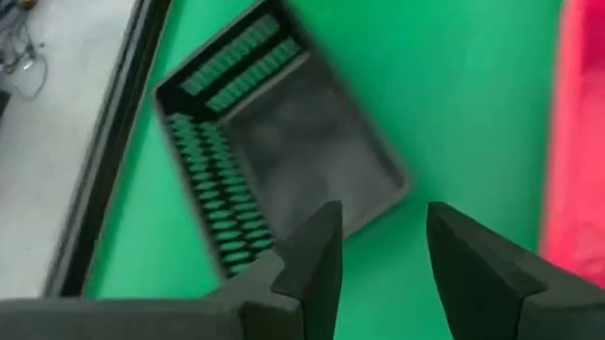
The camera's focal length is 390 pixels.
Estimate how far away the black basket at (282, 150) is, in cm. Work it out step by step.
Actual span: about 12.2 cm
Edges: (192, 198), (344, 90)
Span in the image = sqrt((344 - 192)^2 + (198 - 90)^2) = 186 px
Depth = focal length * actual span / span in the image = 390 * 12.2 / 186 = 25.6 cm
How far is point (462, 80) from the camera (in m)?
0.249
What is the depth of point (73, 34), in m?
1.846
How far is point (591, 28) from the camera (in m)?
0.181
